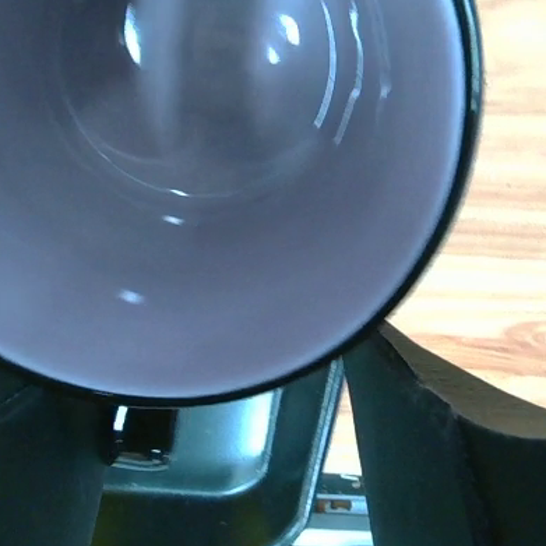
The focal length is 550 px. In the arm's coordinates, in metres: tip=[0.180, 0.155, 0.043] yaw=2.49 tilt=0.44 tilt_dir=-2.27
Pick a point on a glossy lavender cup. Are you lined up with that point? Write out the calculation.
Glossy lavender cup: at (150, 151)
Where the gripper would land: (237, 275)
Gap right in the image ≈ -0.024 m
Gap up in the image ≈ 0.041 m
Image right, in the arm's axes = (cos(yaw), sin(yaw)) = (cos(2.49), sin(2.49)) = (-0.795, 0.606)
Image up, in the arm's axes = (-sin(yaw), cos(yaw)) = (-0.606, -0.795)
Move = gap right · image right + gap up · image up = -0.024 · (-0.795, 0.606) + 0.041 · (-0.606, -0.795) = (-0.006, -0.047) m
Goal = tip + move = (0.180, 0.155) + (-0.006, -0.047) = (0.174, 0.108) m
Length of the move = √((-0.006)² + (-0.047)²) = 0.047 m
Lined up (within 0.02 m)? 0.047 ≥ 0.02, so no
